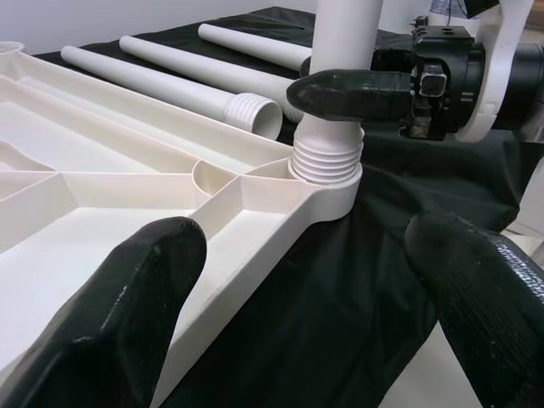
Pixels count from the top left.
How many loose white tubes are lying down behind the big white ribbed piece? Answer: Three tubes
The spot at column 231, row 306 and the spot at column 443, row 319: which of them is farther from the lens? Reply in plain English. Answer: The spot at column 231, row 306 is the farther one.
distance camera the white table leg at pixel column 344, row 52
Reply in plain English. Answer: Roughly 17.7 cm from the viewpoint.
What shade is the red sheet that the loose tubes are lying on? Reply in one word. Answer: Black
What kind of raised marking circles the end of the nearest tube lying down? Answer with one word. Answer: Ridges
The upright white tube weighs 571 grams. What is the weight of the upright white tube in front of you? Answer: The upright white tube weighs 571 grams.
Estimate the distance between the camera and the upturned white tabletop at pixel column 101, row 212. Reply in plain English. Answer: Close to 21.4 cm.
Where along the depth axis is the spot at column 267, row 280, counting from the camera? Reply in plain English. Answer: I'd estimate 20.3 cm.
